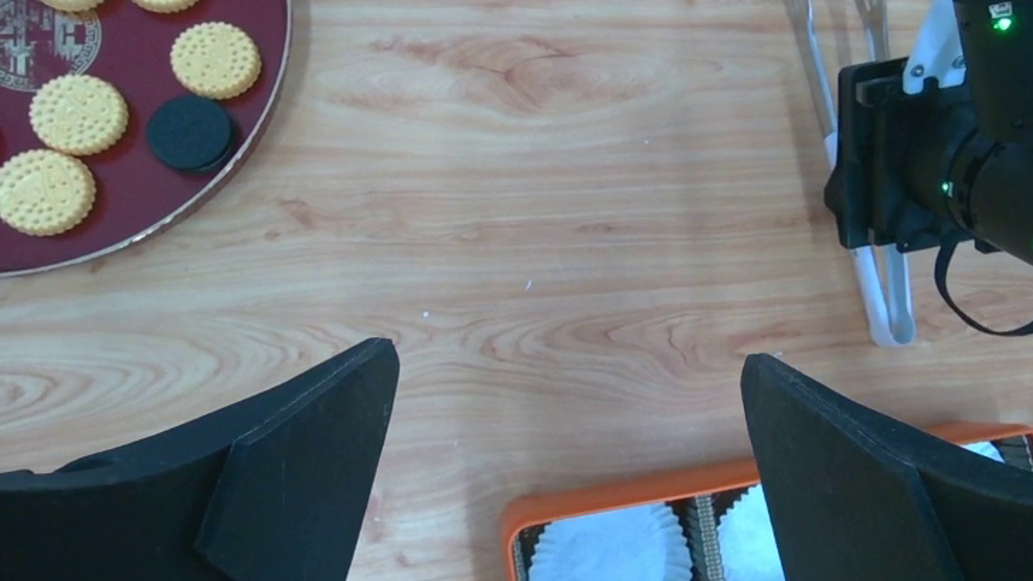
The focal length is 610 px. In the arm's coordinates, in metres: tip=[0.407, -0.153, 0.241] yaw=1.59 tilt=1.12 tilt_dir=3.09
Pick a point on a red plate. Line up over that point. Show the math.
Red plate: pixel (30, 44)
Spot straight below the gripper: (518, 403)
Gap right in the image ≈ -0.296 m
Gap up in the image ≈ 0.201 m
Image right, in the arm's axes = (cos(yaw), sin(yaw)) = (cos(1.59), sin(1.59)) = (-0.019, 1.000)
Image up, in the arm's axes = (-sin(yaw), cos(yaw)) = (-1.000, -0.019)
Move = gap right × image right + gap up × image up = -0.296 × (-0.019, 1.000) + 0.201 × (-1.000, -0.019) = (-0.195, -0.300) m
Goal = tip + move = (0.407, -0.153) + (-0.195, -0.300) = (0.212, -0.453) m
Length of the move = √((-0.195)² + (-0.300)²) = 0.358 m
Already lined up (within 0.02 m)? 0.358 ≥ 0.02, so no
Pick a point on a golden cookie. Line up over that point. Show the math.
Golden cookie: pixel (43, 186)
Spot straight below the gripper: (518, 403)
Gap right in the image ≈ -0.269 m
Gap up in the image ≈ 0.111 m
Image right, in the arm's axes = (cos(yaw), sin(yaw)) = (cos(1.59), sin(1.59)) = (-0.019, 1.000)
Image up, in the arm's axes = (-sin(yaw), cos(yaw)) = (-1.000, -0.019)
Move = gap right × image right + gap up × image up = -0.269 × (-0.019, 1.000) + 0.111 × (-1.000, -0.019) = (-0.106, -0.271) m
Goal = tip + move = (0.407, -0.153) + (-0.106, -0.271) = (0.301, -0.424) m
Length of the move = √((-0.106)² + (-0.271)²) = 0.291 m
Already lined up (within 0.02 m)? 0.291 ≥ 0.02, so no
